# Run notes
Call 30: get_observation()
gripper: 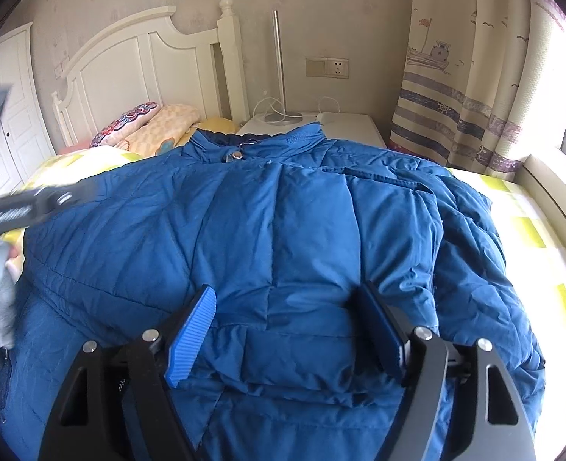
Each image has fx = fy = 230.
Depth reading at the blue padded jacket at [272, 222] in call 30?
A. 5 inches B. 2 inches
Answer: A
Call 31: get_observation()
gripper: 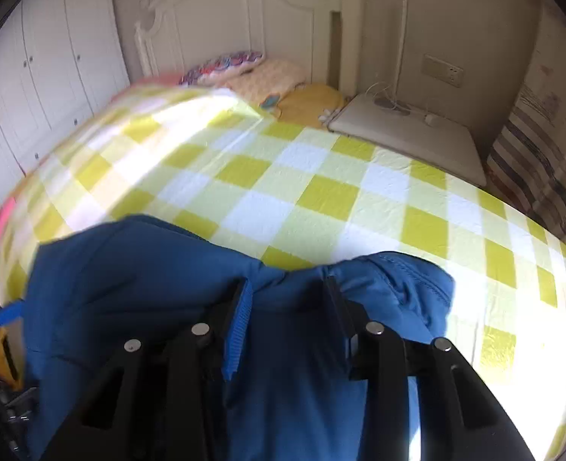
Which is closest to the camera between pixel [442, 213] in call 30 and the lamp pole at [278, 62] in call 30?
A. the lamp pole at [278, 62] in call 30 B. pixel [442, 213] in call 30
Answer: B
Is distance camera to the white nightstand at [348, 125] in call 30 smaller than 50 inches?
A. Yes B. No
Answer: A
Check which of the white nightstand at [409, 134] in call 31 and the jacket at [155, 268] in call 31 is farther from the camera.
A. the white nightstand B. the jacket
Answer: A
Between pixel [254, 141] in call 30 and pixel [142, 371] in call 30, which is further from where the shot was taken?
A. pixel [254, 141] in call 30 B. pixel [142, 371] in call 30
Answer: A
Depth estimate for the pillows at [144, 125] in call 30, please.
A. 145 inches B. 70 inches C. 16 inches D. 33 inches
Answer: D
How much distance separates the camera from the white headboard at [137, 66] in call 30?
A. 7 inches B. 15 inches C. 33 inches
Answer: C
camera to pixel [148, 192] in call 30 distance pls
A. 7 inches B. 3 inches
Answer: A
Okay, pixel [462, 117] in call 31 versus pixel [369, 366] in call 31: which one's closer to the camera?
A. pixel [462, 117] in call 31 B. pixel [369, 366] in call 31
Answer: B
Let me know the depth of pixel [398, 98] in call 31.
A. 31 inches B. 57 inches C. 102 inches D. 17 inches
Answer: A
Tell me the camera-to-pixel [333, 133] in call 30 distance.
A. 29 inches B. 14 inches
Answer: A
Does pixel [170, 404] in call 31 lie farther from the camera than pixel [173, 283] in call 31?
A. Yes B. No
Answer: B
